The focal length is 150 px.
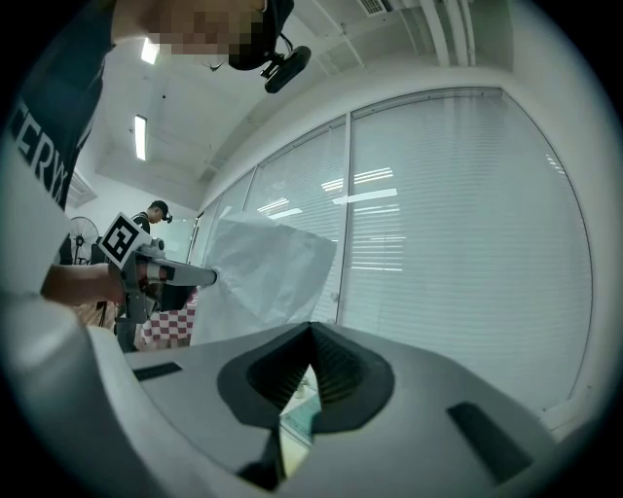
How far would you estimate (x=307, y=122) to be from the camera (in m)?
1.084

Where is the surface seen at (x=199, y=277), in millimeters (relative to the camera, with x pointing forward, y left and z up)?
(199, 180, -47)

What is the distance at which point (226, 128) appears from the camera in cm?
181.5

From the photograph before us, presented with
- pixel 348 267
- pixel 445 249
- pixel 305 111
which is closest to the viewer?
pixel 445 249

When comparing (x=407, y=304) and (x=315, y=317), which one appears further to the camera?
(x=315, y=317)

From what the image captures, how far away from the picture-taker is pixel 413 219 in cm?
48.8

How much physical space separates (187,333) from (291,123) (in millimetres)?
2334

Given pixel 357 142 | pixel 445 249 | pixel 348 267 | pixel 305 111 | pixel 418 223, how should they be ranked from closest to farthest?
pixel 445 249, pixel 418 223, pixel 348 267, pixel 357 142, pixel 305 111

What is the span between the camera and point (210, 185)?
2.940m

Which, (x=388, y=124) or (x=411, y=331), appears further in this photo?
(x=388, y=124)

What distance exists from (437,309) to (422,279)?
0.112 metres

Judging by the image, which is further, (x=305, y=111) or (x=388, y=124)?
(x=305, y=111)

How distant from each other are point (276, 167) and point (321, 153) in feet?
1.576

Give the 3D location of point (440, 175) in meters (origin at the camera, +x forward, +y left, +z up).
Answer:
(0.444, -0.516, 0.293)

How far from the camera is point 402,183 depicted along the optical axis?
539 mm

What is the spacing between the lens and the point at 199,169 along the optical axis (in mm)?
2727

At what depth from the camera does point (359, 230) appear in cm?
61.1

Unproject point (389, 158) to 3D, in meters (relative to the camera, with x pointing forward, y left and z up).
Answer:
(0.596, -0.374, 0.435)

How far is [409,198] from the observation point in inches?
20.10

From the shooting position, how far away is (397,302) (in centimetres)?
45.7

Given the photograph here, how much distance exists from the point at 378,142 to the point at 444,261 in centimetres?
67.3

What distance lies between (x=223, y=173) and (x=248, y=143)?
2.738 ft

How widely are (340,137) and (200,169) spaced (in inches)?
141.63
